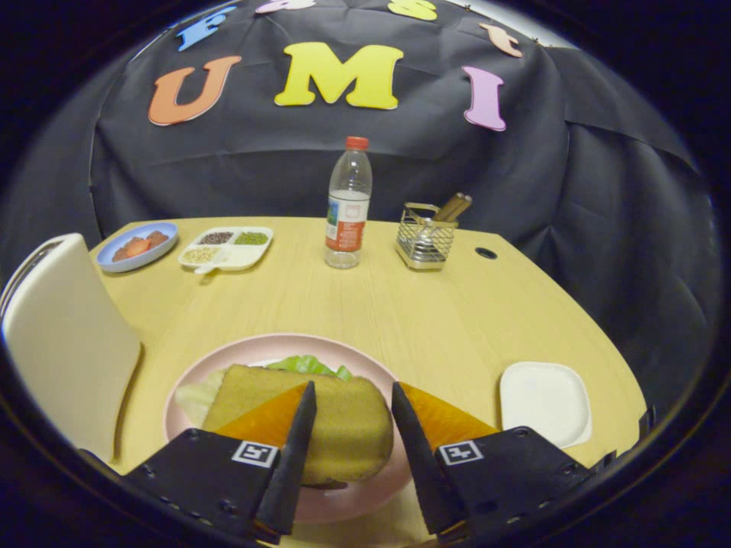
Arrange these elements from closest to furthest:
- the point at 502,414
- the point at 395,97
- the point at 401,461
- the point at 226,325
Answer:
the point at 401,461 < the point at 502,414 < the point at 226,325 < the point at 395,97

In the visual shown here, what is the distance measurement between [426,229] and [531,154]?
693 millimetres

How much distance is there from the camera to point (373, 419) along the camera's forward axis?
0.389 ft

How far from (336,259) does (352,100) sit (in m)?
0.564

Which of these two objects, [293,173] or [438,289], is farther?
[293,173]

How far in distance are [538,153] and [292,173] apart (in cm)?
86.4

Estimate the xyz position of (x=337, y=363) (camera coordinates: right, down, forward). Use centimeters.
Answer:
(-2.6, 9.5, 21.4)

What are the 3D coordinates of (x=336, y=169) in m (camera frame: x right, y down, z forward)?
(-0.042, -0.175, 0.326)

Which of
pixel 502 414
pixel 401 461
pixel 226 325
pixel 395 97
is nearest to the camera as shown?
pixel 401 461

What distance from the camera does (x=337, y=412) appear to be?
0.402 ft

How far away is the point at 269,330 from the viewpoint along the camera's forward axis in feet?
0.850

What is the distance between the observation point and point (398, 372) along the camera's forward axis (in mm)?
230

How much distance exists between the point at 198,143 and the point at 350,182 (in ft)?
1.860

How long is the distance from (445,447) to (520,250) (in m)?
1.002

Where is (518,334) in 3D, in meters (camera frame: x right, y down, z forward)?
(0.227, 0.100, 0.300)

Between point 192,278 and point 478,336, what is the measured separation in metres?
0.438

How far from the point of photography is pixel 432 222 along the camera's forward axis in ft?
1.229

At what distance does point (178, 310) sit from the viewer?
253mm

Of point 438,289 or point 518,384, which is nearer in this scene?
point 518,384

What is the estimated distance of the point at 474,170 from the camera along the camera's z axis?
68.7 cm

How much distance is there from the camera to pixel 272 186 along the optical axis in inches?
24.62

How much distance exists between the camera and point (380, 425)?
0.378ft

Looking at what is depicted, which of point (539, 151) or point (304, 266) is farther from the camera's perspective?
point (539, 151)
